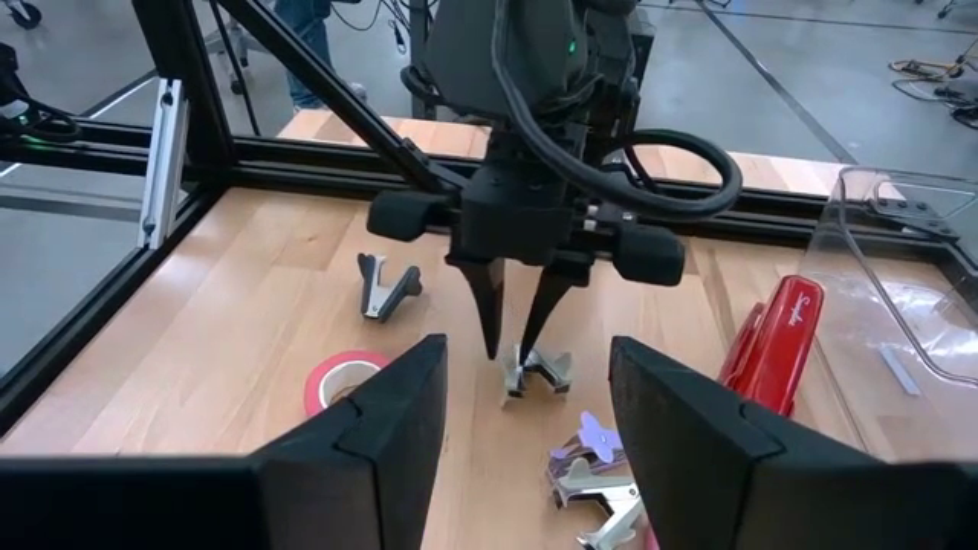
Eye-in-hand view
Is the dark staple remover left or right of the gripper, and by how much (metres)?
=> 0.096 m left.
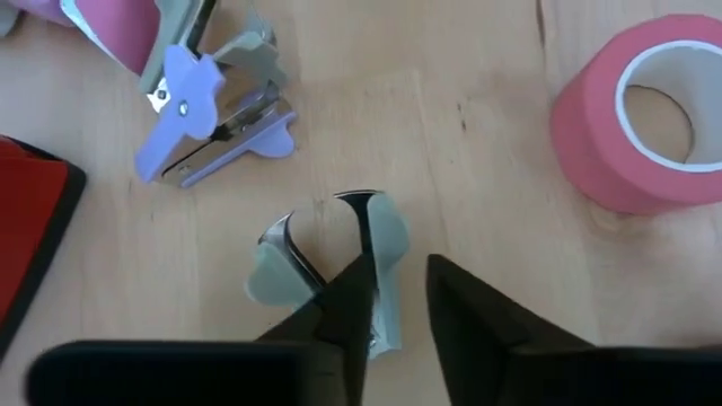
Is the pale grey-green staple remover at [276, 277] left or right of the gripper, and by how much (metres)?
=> 0.042 m left.
